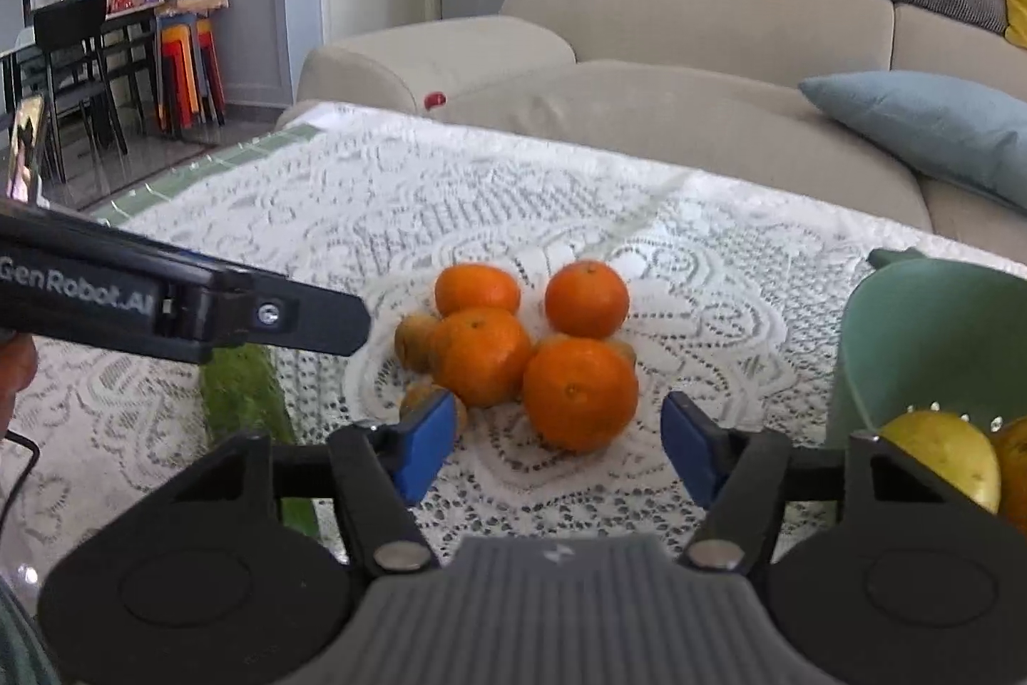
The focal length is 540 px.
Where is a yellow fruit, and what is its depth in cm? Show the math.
Location: (411, 336)
Opposite edges: (408, 369), (419, 313)
Span in the image = sqrt((419 - 408)**2 + (369 - 313)**2) = 57 px
Actual span ~ 2.8 cm
Depth = focal length * actual span / span in the image = 540 * 2.8 / 57 = 26.5 cm
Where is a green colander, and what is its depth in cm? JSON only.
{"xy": [982, 342], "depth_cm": 20.1}
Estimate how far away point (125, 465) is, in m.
0.178
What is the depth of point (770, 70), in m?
1.067
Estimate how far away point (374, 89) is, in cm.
81.0
